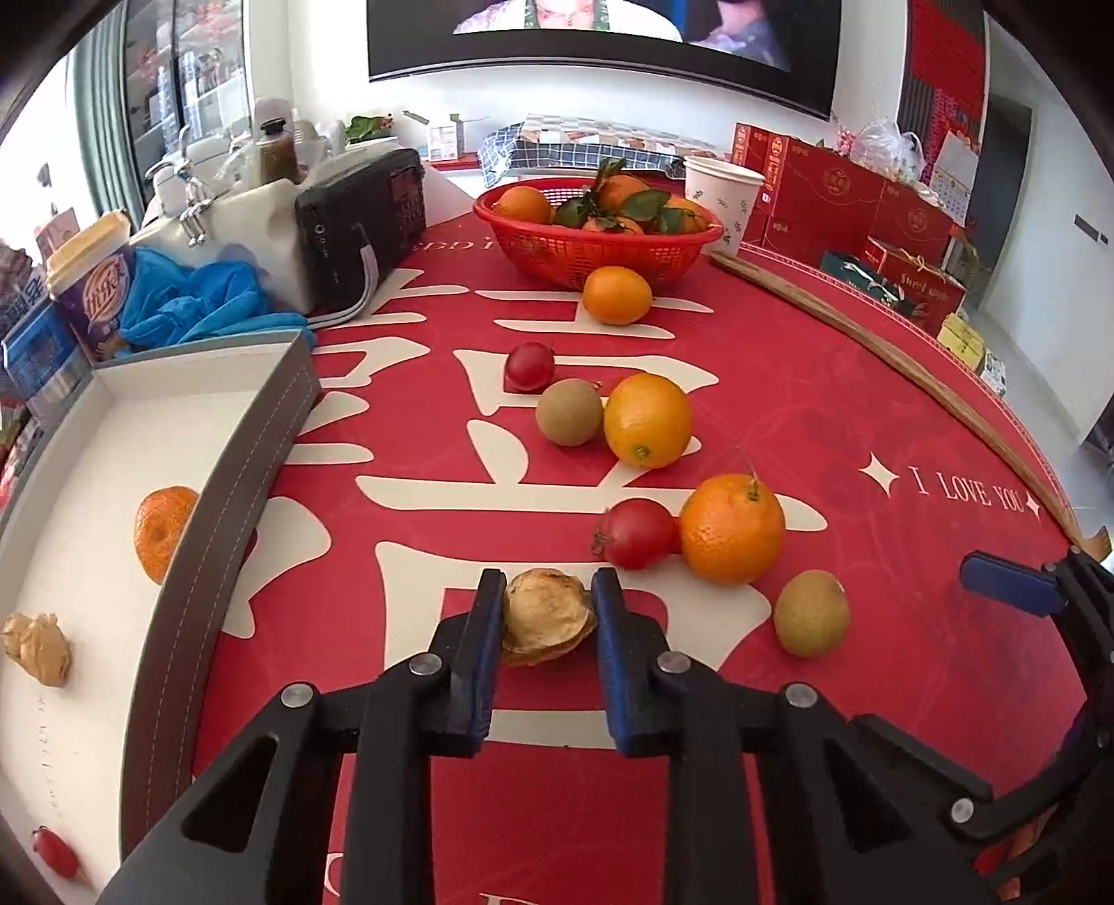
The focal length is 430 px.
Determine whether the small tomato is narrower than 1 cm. no
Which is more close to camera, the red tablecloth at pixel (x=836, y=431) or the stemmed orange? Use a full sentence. In the comparison between the red tablecloth and the stemmed orange, the closer to the camera is the stemmed orange.
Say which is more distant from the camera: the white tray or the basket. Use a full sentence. Comparing the white tray with the basket, the object at greater depth is the basket.
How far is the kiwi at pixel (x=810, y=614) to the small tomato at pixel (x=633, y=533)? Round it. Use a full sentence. The Euclidean distance from the kiwi to the small tomato measures 6 cm.
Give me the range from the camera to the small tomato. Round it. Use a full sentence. The camera sees the small tomato at a depth of 12 cm.
